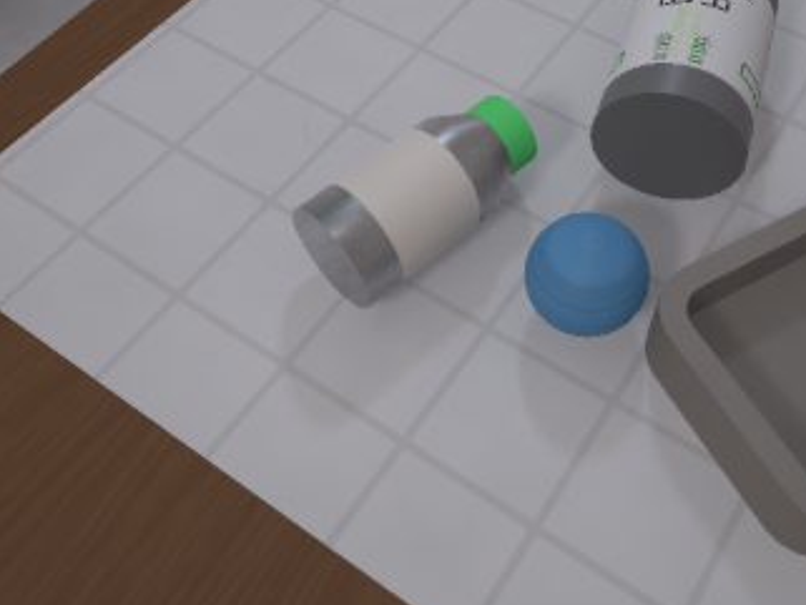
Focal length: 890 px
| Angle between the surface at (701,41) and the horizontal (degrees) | 4 |
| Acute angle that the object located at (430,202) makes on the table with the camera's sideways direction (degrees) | 41 |
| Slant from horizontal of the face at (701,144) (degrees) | 90 |
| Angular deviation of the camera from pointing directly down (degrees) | 30 |
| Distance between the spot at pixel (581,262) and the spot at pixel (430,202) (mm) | 56 |
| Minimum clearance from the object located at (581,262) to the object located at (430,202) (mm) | 23 |
